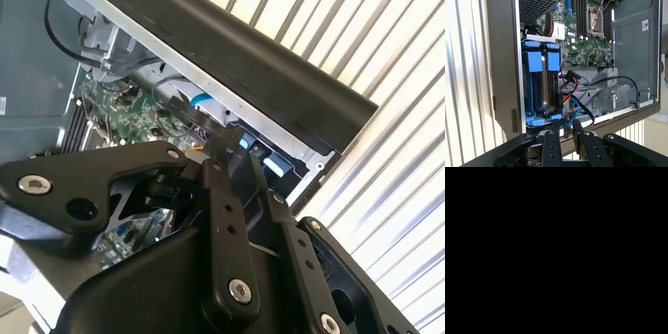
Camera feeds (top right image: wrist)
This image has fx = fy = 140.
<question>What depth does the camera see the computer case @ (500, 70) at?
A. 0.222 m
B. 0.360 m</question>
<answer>A. 0.222 m</answer>
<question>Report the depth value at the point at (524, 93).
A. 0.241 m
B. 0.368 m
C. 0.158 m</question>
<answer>A. 0.241 m</answer>
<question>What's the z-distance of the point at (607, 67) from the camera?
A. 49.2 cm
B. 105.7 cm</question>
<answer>A. 49.2 cm</answer>
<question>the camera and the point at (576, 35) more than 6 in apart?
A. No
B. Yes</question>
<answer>B. Yes</answer>
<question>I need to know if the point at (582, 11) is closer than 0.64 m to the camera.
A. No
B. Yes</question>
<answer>B. Yes</answer>
